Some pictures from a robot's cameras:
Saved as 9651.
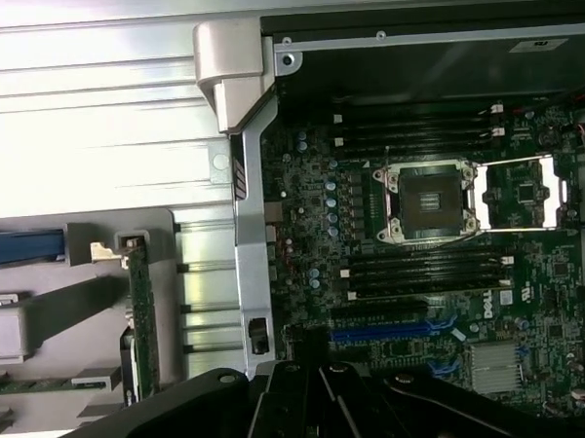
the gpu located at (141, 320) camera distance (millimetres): 299
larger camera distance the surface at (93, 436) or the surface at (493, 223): surface at (493, 223)
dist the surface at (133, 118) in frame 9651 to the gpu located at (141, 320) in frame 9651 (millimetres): 191
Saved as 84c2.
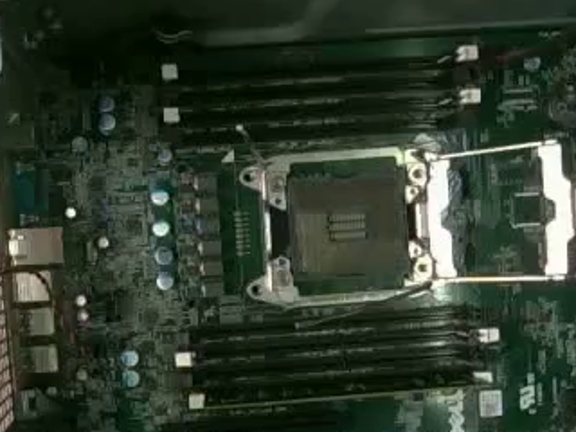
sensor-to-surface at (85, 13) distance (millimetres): 284
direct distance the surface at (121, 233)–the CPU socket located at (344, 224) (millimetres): 110
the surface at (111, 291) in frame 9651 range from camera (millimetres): 357
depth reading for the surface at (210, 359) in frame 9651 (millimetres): 367
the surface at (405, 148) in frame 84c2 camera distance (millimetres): 366
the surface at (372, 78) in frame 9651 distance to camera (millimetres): 282
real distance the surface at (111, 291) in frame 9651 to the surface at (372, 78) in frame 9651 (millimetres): 296
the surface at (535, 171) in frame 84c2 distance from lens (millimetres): 378
